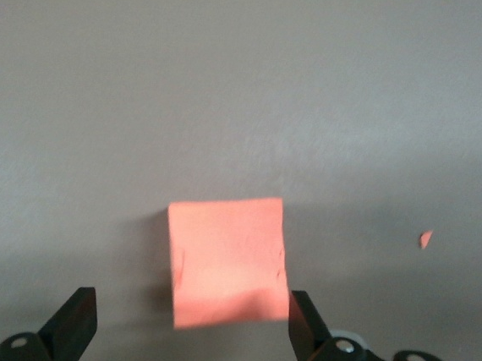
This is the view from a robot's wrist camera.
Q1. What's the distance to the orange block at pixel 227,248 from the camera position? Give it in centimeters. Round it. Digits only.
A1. 17

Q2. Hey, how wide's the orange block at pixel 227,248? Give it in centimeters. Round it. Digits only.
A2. 6

